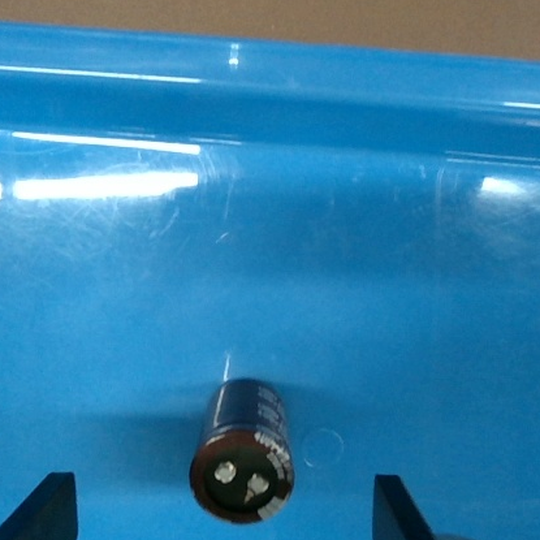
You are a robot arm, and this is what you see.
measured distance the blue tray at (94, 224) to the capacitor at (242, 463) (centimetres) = 9.6
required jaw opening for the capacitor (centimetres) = 2.6
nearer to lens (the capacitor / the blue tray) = capacitor
